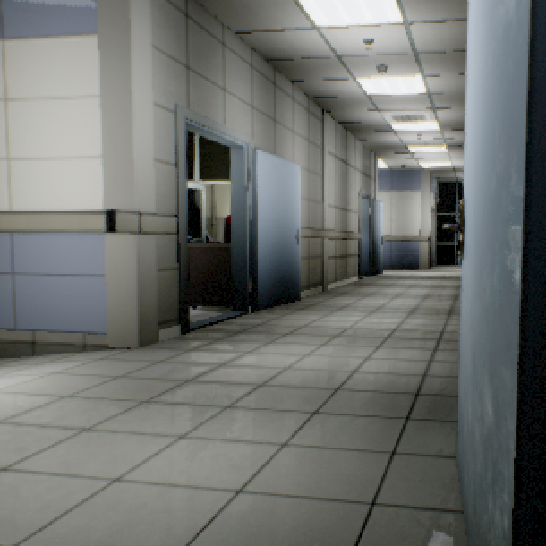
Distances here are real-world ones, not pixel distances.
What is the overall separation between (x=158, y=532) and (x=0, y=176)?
4484mm

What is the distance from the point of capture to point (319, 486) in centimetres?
214

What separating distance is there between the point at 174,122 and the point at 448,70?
4125mm

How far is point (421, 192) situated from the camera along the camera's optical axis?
721 inches

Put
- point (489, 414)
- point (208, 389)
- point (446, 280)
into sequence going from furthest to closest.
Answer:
point (446, 280) → point (208, 389) → point (489, 414)

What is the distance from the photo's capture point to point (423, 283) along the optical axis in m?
12.5

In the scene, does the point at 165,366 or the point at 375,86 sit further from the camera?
the point at 375,86

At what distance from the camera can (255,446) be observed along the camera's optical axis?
8.53 ft

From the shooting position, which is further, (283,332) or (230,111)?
(230,111)

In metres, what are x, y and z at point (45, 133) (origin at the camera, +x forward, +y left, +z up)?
(5.38, 1.86, 1.18)

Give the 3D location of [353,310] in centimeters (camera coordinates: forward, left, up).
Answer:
(762, -113, -52)

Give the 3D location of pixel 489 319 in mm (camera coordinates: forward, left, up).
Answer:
(1164, -469, -101)

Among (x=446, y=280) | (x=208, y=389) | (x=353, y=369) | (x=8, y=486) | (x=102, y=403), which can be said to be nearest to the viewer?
(x=8, y=486)

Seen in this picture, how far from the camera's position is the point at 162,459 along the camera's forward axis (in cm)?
251

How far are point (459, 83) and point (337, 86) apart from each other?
185 cm

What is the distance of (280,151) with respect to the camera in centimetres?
841

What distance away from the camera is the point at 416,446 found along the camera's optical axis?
2.49 m

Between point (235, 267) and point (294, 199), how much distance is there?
5.32ft

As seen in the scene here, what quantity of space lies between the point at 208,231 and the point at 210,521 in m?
15.7

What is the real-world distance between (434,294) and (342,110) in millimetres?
3715

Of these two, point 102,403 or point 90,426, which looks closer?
point 90,426

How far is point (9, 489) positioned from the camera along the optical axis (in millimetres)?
2286

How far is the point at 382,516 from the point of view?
1.87m
